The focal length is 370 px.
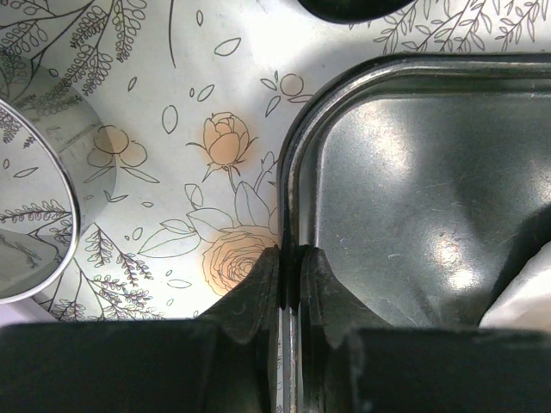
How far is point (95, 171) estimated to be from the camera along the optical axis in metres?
0.122

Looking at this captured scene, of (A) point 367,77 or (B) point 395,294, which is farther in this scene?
(B) point 395,294

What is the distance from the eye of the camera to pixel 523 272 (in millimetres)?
160

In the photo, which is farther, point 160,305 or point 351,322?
point 160,305

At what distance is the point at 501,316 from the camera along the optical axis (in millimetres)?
173

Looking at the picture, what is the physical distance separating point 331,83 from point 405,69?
0.024m

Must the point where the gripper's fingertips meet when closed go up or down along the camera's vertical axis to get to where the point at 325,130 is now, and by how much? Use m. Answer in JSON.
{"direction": "up", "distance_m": 0.047}

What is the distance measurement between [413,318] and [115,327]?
17.1 centimetres

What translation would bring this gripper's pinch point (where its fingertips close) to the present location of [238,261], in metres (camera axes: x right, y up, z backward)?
(-0.024, -0.003, -0.008)

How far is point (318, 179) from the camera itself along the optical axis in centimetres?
13.9

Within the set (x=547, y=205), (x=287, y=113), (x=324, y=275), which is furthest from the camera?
(x=547, y=205)

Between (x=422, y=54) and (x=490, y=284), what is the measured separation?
11.4cm

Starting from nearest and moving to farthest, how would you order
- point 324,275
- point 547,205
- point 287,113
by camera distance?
point 324,275 < point 287,113 < point 547,205

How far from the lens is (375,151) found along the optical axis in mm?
135

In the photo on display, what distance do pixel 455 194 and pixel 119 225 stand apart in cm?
13.3

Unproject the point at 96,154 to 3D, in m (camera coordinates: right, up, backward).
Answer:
(-0.058, 0.017, -0.124)

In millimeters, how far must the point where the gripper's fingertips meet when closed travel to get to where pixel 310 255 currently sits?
23

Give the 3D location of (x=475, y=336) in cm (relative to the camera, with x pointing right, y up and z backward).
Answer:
(1.8, -1.2, -3.1)

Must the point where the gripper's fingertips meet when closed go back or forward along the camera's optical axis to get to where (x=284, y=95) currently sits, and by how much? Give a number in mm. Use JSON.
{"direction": "back", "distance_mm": 24}

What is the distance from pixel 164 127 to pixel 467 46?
0.106 meters

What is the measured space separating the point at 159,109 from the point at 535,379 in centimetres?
12.3

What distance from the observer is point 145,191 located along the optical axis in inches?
5.50

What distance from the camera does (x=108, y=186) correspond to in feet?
0.440

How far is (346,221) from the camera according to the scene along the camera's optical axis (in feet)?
0.487

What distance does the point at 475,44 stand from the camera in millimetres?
119

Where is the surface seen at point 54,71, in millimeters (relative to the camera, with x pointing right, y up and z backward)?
(-68, 42, -119)

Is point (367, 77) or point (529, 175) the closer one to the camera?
point (367, 77)
